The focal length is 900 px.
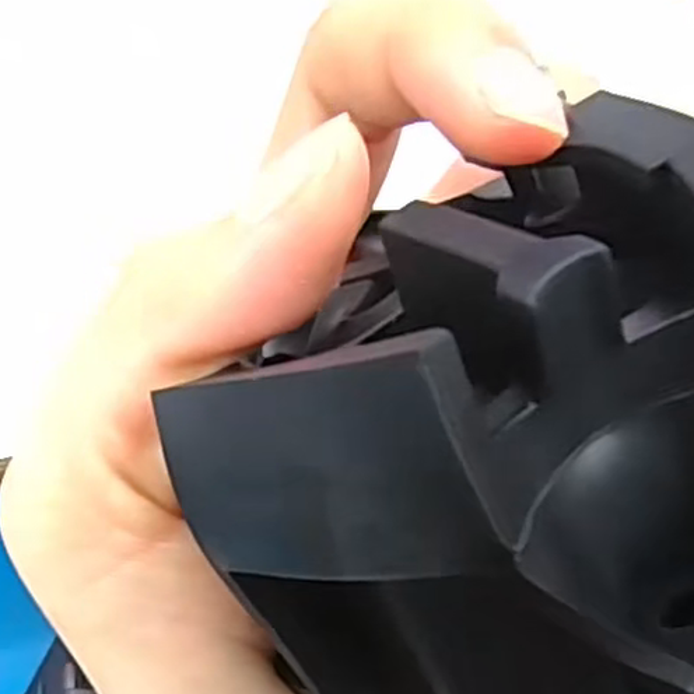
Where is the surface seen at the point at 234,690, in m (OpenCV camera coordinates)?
(-0.012, 0.037, 0.092)

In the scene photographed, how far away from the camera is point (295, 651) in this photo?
89 millimetres

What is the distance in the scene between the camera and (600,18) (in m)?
0.184

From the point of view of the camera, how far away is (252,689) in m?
0.093

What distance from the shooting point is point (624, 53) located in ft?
0.601

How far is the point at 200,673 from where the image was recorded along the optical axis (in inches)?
3.59

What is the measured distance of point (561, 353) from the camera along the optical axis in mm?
68

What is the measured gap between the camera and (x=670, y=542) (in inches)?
3.14

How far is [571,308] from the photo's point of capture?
6.7 centimetres

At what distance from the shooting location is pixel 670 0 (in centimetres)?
18.4
